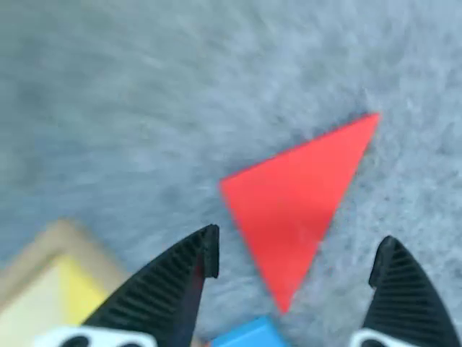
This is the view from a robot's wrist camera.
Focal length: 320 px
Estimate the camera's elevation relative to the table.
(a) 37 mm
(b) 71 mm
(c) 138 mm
c
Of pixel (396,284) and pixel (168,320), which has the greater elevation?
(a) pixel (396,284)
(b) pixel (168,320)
b
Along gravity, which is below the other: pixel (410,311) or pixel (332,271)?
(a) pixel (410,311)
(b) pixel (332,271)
b
